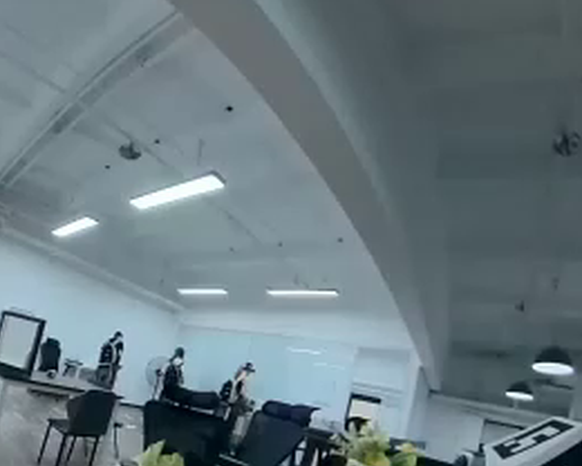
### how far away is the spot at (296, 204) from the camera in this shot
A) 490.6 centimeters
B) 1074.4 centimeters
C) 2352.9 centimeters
A)

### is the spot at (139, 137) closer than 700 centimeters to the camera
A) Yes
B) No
A)

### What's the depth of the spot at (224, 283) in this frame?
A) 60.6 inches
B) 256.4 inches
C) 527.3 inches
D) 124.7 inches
B)

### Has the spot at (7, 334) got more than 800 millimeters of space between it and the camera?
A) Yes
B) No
A)

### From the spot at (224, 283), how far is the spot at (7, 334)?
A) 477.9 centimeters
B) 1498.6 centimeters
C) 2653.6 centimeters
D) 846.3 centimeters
A)

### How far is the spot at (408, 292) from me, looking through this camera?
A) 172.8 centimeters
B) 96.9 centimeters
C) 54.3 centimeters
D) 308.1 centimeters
D)

